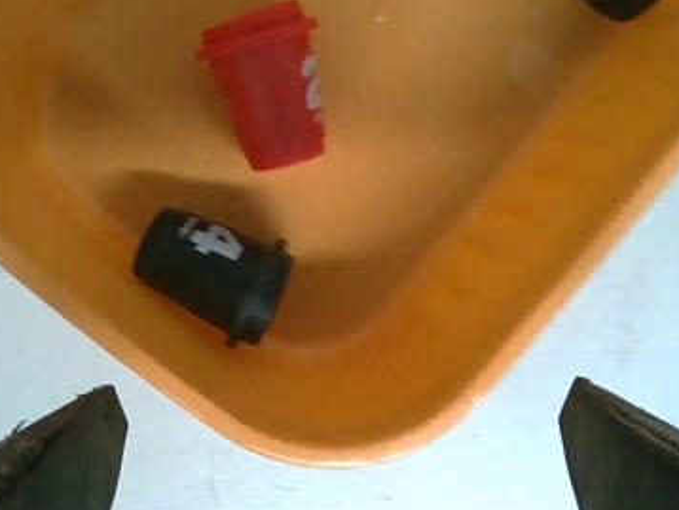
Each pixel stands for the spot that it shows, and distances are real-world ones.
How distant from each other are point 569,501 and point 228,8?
0.682 feet

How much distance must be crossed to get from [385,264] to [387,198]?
0.02 meters

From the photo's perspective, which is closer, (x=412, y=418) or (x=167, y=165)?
(x=412, y=418)

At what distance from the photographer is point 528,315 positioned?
19.3 cm

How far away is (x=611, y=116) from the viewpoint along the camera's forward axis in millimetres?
227

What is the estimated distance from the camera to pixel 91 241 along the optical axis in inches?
8.65

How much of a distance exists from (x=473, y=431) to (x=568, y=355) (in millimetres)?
43

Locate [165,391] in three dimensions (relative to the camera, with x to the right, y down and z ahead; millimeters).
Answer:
(-43, 34, 179)

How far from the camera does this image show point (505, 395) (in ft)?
0.86

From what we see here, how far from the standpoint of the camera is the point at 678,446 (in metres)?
0.11

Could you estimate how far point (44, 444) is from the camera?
10.9 centimetres

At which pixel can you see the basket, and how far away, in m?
[25,4], 0.191 m

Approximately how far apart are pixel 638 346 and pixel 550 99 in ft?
0.30

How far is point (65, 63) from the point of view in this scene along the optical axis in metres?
0.22

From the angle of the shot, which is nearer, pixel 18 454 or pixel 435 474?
pixel 18 454

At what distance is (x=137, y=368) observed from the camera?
0.18 metres

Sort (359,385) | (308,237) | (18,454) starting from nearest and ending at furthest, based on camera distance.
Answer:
(18,454) → (359,385) → (308,237)

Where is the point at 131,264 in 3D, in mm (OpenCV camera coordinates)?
(-65, 3, 228)
